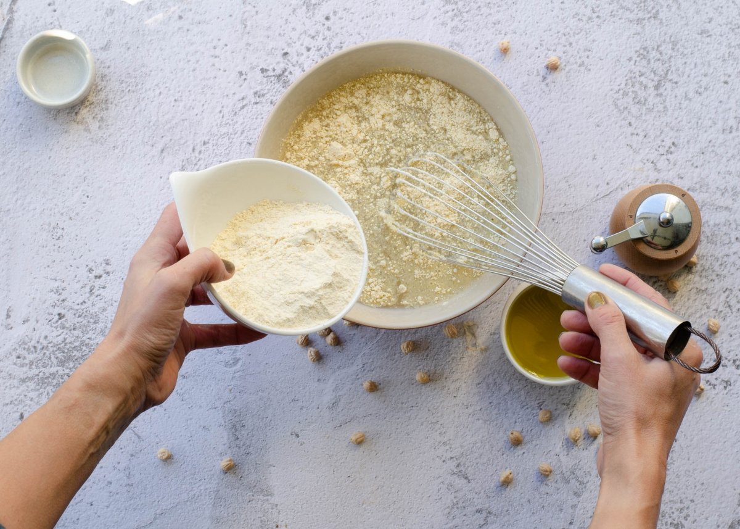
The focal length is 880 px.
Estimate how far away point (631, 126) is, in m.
0.711
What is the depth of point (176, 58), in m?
0.715
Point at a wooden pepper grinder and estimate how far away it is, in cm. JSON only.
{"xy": [653, 229], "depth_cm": 66.5}
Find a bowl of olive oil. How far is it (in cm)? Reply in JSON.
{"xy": [534, 334], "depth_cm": 69.2}
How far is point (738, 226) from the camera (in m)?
0.710
